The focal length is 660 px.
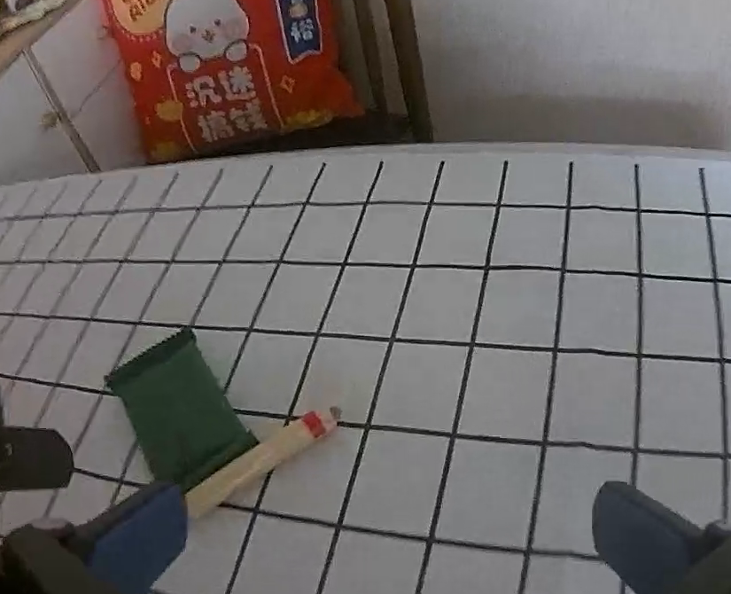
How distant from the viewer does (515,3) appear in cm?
90.7

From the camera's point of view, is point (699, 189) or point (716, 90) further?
point (716, 90)

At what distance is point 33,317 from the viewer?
39.0cm

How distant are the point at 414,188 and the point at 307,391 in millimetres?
140

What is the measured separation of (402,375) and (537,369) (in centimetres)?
6.0

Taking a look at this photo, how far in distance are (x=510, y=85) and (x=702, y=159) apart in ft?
2.398

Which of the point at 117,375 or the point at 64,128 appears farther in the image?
the point at 64,128

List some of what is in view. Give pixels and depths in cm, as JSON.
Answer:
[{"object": "pale stick snack", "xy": [267, 459], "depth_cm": 27.2}]

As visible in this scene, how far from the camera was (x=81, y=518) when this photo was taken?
28.2cm

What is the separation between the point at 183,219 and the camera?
41.3 centimetres

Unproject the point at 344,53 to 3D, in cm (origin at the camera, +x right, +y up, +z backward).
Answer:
(-3.5, 36.8, -95.2)

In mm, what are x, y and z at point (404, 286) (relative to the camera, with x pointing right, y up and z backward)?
(19, 5, -328)

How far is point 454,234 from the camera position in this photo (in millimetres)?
344

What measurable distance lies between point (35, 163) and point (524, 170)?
0.699m

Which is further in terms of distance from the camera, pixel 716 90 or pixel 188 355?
pixel 716 90

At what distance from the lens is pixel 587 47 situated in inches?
36.66

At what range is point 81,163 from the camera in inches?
35.01

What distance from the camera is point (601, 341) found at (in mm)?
278
